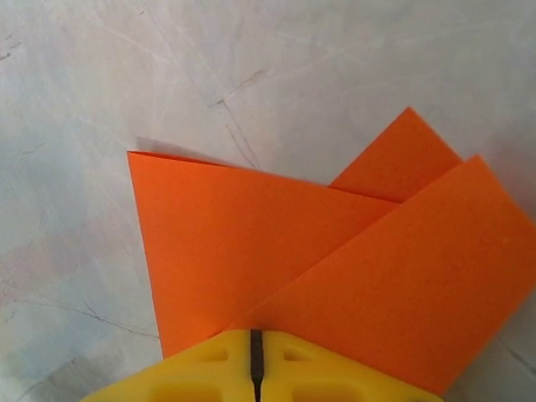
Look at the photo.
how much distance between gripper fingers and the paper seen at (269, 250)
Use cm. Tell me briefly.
Looks like 2.6cm.
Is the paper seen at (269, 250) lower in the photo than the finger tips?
No.
